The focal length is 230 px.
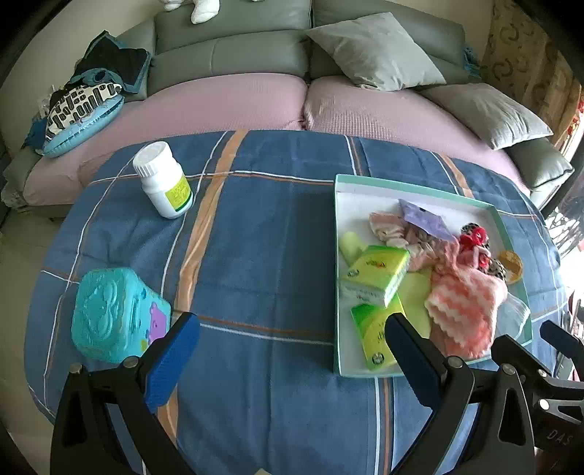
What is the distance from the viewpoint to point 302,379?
0.586 feet

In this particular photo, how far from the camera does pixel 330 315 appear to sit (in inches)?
8.31

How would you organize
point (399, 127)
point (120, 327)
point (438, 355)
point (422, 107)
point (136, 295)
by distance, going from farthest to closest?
point (422, 107) > point (399, 127) > point (136, 295) > point (120, 327) > point (438, 355)

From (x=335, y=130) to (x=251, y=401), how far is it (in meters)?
0.496

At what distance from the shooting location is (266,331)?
0.203 meters

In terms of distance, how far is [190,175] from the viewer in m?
0.318

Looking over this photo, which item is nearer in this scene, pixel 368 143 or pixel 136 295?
pixel 136 295

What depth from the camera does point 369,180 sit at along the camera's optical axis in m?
0.270

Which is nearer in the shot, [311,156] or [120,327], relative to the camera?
[120,327]

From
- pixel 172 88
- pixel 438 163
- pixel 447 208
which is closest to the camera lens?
pixel 447 208

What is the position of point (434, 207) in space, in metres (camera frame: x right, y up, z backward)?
(0.215, 0.066, -0.282)

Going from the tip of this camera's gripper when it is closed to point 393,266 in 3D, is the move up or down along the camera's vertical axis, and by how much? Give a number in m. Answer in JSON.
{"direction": "up", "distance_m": 0.021}

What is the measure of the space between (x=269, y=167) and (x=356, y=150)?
159 mm

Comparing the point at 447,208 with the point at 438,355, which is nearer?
the point at 438,355

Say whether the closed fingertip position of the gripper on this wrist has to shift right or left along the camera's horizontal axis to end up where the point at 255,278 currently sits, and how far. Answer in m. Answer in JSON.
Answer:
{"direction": "left", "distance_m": 0.037}

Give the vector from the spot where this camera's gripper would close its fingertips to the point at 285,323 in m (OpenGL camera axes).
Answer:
(-0.005, -0.035, -0.077)

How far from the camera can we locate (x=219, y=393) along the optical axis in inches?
6.63

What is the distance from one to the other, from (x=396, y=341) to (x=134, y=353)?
0.597ft

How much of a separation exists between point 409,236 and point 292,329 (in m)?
0.163

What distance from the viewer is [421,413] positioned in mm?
151

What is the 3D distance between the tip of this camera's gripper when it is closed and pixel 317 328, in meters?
0.088

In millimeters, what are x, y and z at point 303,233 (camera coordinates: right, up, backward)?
(15, 21, -261)

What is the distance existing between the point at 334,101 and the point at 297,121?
13.3 centimetres

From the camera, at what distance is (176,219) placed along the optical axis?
0.276 m

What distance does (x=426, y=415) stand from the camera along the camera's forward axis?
14.8 centimetres

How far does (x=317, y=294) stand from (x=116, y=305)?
0.185m

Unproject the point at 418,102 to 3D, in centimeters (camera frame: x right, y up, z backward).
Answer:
(40.8, 47.5, -51.3)
